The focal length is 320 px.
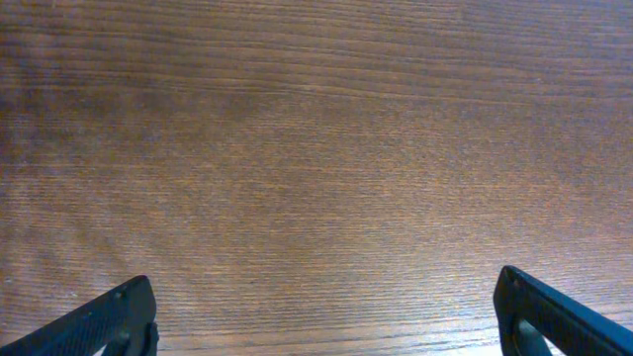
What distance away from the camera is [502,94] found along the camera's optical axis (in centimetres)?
20.5

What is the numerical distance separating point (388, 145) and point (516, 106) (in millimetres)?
89

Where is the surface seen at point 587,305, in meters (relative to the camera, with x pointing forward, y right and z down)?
(0.205, 0.174, 0.082)

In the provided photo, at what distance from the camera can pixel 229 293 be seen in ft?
0.621

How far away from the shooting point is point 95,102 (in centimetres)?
18.7

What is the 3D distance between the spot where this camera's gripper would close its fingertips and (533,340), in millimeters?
55

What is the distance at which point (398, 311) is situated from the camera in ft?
0.643

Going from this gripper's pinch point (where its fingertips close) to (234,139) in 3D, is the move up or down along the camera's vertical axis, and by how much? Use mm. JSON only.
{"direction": "up", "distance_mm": 57}

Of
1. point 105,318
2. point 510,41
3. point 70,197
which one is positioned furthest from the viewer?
point 510,41

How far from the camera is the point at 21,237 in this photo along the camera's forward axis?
18.2 cm

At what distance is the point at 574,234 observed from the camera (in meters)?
0.206

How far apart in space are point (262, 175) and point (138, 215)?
0.076m

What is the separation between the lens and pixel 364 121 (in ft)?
0.650

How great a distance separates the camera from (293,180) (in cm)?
19.4

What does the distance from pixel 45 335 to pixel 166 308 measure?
137 millimetres

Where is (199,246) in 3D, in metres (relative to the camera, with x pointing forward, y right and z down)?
(0.189, -0.070, 0.040)

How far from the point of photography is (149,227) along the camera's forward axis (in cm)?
18.7

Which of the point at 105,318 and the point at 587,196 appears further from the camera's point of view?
the point at 587,196

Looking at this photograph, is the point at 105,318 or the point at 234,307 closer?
the point at 105,318

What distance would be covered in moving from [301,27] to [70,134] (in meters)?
0.151

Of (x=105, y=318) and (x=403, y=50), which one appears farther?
(x=403, y=50)

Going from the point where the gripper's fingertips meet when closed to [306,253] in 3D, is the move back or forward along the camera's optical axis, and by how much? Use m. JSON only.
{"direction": "forward", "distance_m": 0.098}

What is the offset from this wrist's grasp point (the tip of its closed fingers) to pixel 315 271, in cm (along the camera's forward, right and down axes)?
(9.8, -0.1, 2.2)

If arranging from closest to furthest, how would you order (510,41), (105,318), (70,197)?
(105,318)
(70,197)
(510,41)

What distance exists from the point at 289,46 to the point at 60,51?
0.440 ft

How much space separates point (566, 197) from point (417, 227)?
10.1cm

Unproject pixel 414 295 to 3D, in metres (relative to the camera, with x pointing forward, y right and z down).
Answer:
(0.197, 0.060, 0.072)
